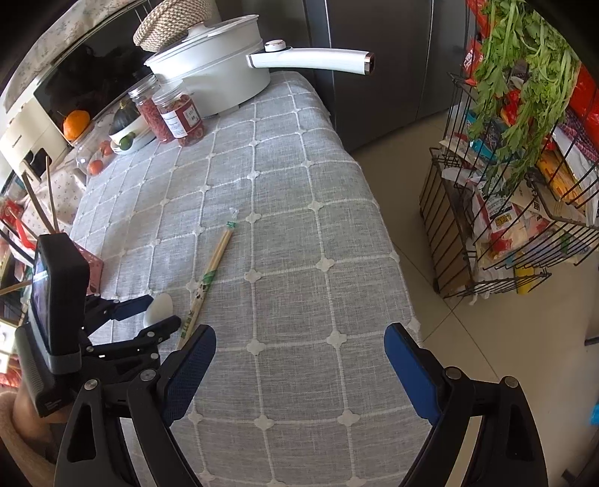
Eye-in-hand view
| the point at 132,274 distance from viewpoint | 9.9 inches |
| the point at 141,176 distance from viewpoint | 13.0 inches |
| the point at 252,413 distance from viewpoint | 6.6 inches |
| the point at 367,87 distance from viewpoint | 17.5 inches |
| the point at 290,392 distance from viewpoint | 6.8 inches |
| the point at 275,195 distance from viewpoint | 10.2 inches |
